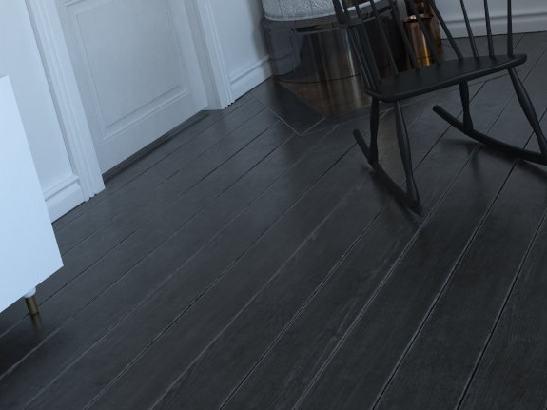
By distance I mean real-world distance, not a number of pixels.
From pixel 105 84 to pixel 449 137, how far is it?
1482 mm

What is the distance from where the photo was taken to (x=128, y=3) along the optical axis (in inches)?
146

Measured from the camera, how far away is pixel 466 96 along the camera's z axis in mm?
3038

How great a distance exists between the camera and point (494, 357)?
1974 millimetres

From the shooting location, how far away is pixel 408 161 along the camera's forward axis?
264cm

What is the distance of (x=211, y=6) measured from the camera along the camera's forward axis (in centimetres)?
411

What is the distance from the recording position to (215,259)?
272cm

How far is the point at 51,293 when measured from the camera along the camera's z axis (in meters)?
2.75

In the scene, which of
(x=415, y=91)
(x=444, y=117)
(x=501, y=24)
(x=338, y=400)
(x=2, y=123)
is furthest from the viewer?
(x=501, y=24)

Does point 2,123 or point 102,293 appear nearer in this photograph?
point 2,123

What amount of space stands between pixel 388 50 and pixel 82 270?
131 cm

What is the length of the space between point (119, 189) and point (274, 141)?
0.68 meters

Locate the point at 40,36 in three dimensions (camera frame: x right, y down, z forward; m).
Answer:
(-0.90, -0.64, 3.17)

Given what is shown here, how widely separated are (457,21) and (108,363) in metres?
3.00

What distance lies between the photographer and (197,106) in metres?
4.19

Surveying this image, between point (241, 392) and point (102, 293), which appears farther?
point (102, 293)

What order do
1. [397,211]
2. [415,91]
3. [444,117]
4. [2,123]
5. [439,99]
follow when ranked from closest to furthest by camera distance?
[2,123] → [415,91] → [397,211] → [444,117] → [439,99]

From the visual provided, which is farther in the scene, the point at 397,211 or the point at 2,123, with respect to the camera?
the point at 397,211

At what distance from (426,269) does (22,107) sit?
1663 mm

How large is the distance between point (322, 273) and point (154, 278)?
1.80 feet

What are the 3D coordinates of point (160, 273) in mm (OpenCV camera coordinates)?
(-354, 208, 2711)

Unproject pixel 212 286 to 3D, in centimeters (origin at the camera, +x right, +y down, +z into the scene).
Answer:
(-18, 23, 256)

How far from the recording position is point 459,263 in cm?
237
